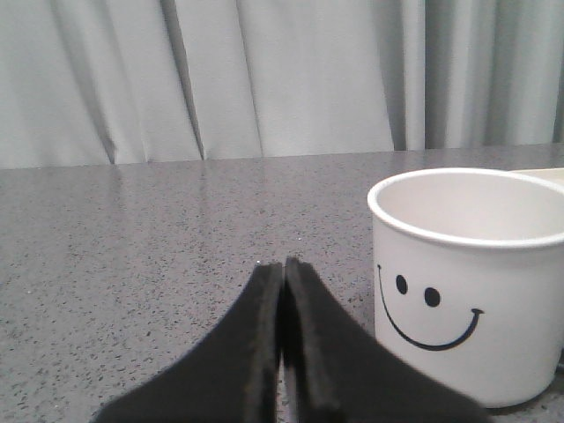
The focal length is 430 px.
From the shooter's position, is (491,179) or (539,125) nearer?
(491,179)

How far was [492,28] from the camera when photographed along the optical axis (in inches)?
22.71

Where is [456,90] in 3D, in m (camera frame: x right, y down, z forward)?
(0.235, -0.138, 0.590)

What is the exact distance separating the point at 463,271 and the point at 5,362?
244 millimetres

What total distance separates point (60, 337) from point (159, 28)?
416mm

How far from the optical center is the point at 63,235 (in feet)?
1.30

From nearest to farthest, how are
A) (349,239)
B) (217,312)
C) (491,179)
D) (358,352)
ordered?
(358,352), (491,179), (217,312), (349,239)

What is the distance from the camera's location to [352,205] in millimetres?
420

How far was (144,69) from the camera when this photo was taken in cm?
57.1

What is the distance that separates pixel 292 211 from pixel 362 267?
120mm

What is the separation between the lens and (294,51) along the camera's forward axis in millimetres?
569

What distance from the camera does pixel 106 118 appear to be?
61.0 centimetres

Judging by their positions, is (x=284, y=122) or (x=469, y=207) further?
(x=284, y=122)

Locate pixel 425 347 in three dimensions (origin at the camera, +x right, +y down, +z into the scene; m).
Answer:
(0.061, 0.067, 0.186)

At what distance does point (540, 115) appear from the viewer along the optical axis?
0.59 m

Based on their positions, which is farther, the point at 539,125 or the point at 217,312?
the point at 539,125

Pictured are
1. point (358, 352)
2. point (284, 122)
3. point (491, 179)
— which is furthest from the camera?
point (284, 122)

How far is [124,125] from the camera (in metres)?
0.61

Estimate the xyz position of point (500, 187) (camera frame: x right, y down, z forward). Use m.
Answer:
(0.113, -0.002, 0.225)

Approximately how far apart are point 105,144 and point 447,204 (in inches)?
20.84

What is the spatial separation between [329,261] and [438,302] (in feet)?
0.49

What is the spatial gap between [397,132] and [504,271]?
0.47 m

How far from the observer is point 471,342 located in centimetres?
17.4
